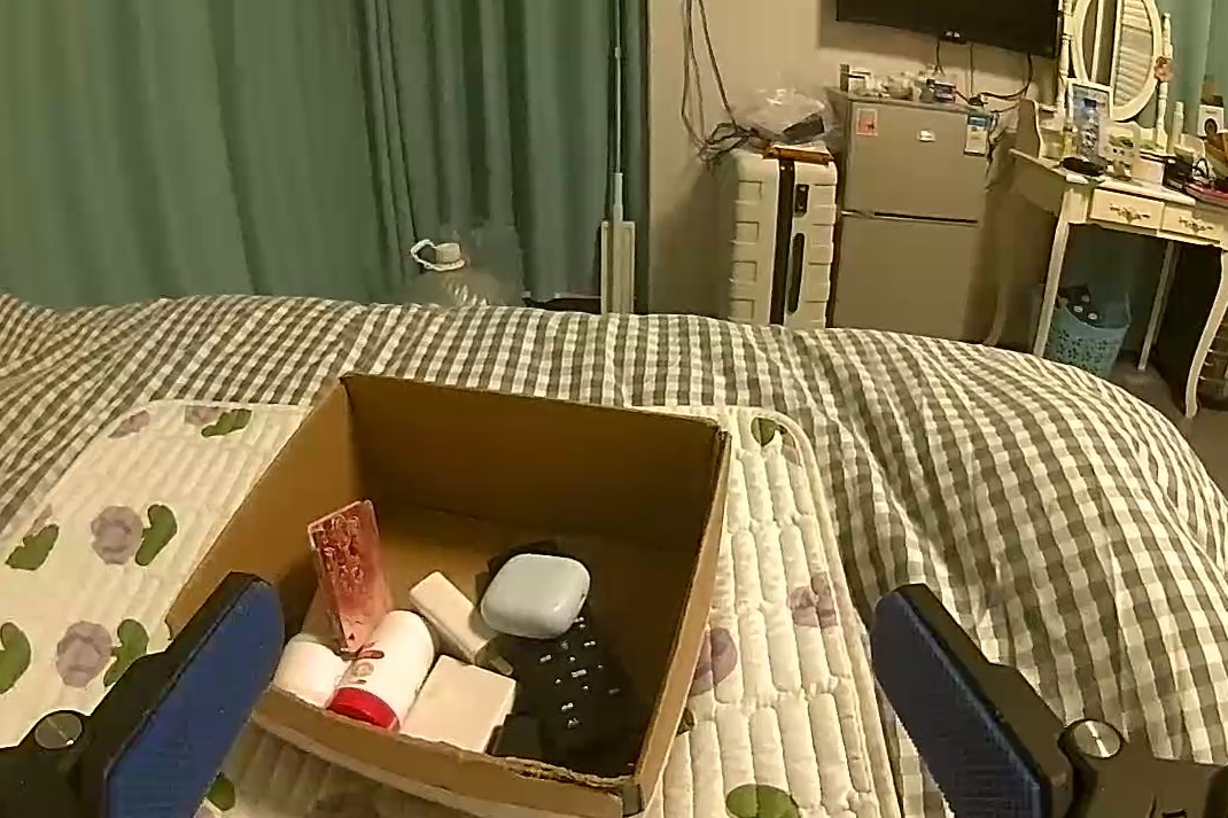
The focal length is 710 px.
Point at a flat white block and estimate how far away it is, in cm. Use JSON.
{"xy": [461, 703], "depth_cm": 31.4}
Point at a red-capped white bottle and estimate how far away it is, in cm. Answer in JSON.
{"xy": [381, 669], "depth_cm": 30.8}
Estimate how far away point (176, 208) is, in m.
1.29
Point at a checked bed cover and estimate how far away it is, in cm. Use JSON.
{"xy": [984, 434], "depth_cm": 39.1}
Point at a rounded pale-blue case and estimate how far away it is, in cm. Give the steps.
Location: (536, 594)
Edges: (484, 589), (585, 602)
Span in the image = sqrt((585 - 484)^2 + (602 - 589)^2) = 102 px
Actual span: about 5.0 cm
Depth = focal length * actual span / span in the image = 710 * 5.0 / 102 = 34.8 cm
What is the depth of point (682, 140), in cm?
207.3
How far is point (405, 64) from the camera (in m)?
2.11
